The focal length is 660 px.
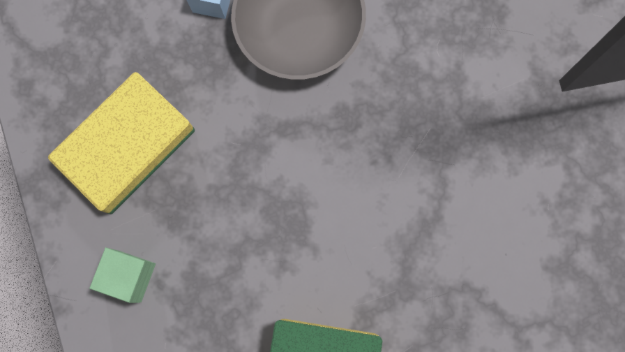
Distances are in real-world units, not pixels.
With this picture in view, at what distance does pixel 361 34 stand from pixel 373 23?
0.035 meters

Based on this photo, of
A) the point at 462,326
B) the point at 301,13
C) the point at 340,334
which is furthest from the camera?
the point at 301,13

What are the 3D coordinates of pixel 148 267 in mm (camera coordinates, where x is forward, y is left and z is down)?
(479, 118, 66)

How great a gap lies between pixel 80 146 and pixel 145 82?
6.7cm

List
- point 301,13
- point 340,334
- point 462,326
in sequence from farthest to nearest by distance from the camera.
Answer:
1. point 301,13
2. point 462,326
3. point 340,334

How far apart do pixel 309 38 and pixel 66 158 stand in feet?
0.672

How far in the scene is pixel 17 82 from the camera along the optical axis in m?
0.524

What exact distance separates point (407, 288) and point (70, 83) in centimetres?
30.6

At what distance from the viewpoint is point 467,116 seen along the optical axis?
1.664 feet

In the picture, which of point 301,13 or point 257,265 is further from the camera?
point 301,13

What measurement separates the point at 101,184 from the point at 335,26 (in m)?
0.215

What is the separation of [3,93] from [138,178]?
0.138 meters

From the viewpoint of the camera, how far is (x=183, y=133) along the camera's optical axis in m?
0.493

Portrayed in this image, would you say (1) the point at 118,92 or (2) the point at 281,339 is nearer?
(2) the point at 281,339

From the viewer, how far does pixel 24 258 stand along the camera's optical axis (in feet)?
4.666

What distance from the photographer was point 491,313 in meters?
0.479

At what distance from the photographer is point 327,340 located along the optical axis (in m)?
0.443

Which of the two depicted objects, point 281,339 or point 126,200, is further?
point 126,200

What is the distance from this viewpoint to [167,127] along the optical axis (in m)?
0.488

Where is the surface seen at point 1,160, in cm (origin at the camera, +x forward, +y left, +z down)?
(146.4, 68.9, -3.5)

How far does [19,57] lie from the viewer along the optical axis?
1.732 feet

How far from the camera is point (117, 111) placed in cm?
49.2

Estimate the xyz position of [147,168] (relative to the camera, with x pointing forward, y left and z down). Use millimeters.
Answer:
(489, 122, -5)
